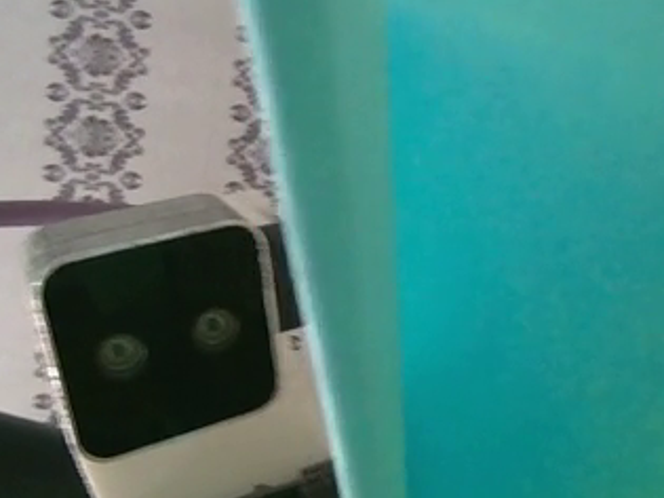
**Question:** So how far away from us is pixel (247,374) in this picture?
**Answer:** From the viewpoint of this photo, pixel (247,374) is 16.3 cm away.

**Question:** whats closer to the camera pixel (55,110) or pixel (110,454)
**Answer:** The nearer to the camera, of pixel (55,110) and pixel (110,454), is pixel (110,454).

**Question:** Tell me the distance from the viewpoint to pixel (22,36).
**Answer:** The camera is separated from pixel (22,36) by 60.3 cm.

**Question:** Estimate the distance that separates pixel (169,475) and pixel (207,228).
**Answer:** The segment joining pixel (169,475) and pixel (207,228) has a length of 5.0 cm.

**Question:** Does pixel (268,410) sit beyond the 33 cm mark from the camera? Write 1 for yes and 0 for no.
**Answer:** 0

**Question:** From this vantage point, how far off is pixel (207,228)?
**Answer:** From the viewpoint of this photo, pixel (207,228) is 15.2 cm away.

